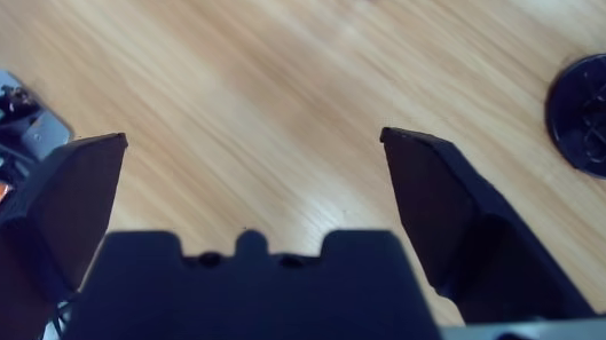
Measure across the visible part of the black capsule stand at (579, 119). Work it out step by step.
Physical size ≈ 9.6 cm
Edge pixels: (579, 60), (579, 169)
Size in the image = 169 - 60 = 109 px
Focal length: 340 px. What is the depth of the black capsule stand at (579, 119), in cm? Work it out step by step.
Distance from the camera = focal length · physical size / size in the image = 340 · 9.6 / 109 = 29.9 cm
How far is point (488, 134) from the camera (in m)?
0.302
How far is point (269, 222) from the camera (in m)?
0.316
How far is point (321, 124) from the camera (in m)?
0.318
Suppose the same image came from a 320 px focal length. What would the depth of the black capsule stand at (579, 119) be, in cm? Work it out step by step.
Distance from the camera = focal length · physical size / size in the image = 320 · 9.6 / 109 = 28.2 cm
